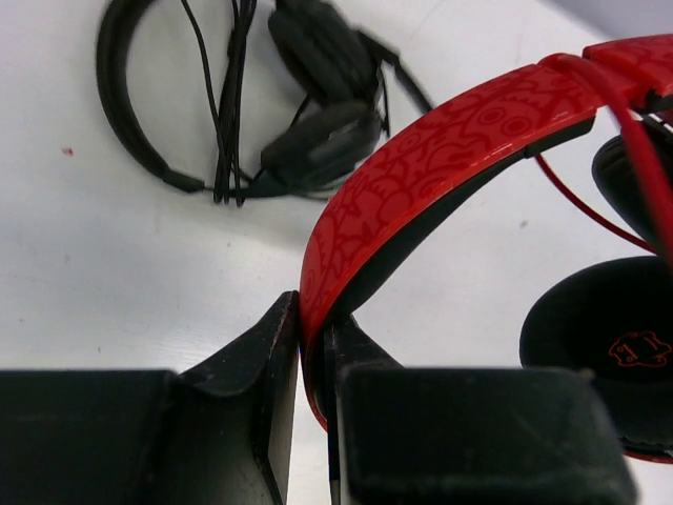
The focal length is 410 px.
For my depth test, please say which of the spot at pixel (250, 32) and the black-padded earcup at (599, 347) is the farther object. Probably the spot at pixel (250, 32).
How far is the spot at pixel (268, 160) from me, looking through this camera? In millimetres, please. 284 millimetres, roughly.
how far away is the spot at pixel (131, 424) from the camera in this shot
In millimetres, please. I'd say 32 millimetres.
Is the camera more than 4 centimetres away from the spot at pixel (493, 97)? yes
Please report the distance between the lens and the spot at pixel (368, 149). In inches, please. Maybe 11.7 inches.
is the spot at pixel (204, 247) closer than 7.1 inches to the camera no
